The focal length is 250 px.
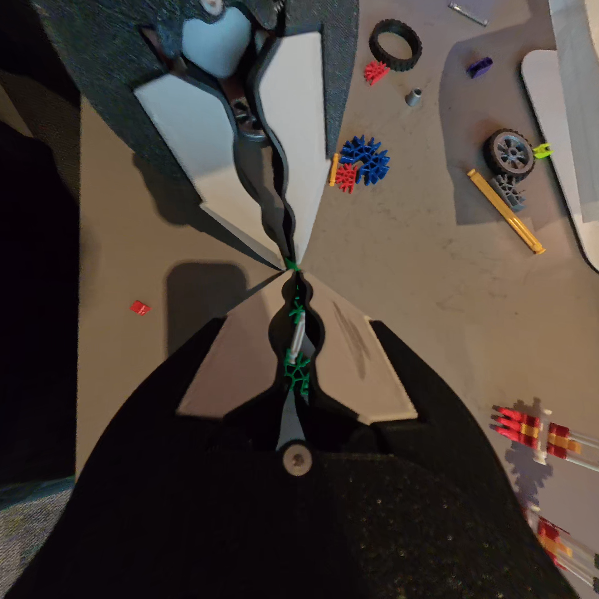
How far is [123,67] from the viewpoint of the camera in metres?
0.075

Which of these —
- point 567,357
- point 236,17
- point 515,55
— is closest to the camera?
point 236,17

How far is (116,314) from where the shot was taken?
14.7 cm

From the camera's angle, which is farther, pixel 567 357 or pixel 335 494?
pixel 567 357

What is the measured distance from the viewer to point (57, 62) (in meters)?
0.206

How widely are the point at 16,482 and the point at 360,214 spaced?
327 mm

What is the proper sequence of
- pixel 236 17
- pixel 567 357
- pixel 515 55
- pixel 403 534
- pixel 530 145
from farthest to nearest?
1. pixel 515 55
2. pixel 530 145
3. pixel 567 357
4. pixel 236 17
5. pixel 403 534

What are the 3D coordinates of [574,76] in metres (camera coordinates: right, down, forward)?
(0.193, -0.156, 0.176)

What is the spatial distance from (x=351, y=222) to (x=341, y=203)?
0.051ft

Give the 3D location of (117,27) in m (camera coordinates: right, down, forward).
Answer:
(-0.051, -0.075, 0.070)

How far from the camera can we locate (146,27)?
79 millimetres

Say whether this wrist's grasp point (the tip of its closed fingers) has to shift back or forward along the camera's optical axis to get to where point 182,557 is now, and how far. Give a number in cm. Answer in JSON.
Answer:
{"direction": "back", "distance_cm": 11.3}

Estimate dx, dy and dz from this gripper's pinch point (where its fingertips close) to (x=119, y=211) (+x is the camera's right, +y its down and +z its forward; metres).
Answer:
(-0.113, -0.040, 0.004)

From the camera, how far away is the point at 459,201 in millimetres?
201

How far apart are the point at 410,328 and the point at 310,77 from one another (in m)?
0.151

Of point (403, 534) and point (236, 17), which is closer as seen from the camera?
point (403, 534)

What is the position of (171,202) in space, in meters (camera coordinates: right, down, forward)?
(-0.083, -0.063, 0.163)

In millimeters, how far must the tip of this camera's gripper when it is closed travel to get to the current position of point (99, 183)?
138

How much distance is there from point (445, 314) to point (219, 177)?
171 mm

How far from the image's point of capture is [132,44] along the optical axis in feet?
0.239

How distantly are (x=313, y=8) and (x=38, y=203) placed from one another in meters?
0.228

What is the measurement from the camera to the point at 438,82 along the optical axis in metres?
0.218

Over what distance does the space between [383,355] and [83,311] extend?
6.44 inches

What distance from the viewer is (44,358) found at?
0.184 m

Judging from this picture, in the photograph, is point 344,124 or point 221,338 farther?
point 344,124

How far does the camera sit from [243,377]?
0.073 m

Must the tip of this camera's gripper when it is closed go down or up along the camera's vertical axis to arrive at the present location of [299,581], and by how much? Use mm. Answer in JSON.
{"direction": "down", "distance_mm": 57}
